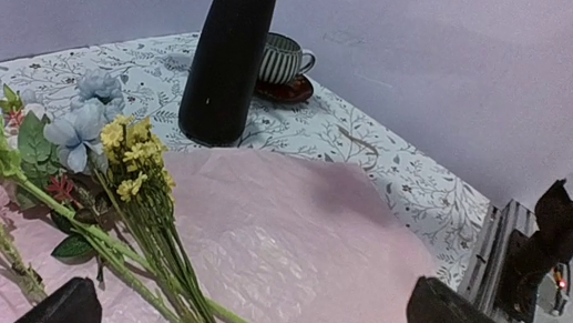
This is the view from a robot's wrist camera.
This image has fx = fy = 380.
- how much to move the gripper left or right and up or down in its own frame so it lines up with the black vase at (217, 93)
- left: 4.6 centimeters, then down: 9.5 centimeters
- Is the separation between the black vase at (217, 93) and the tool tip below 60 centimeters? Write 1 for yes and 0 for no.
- 1
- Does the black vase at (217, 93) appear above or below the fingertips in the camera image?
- above
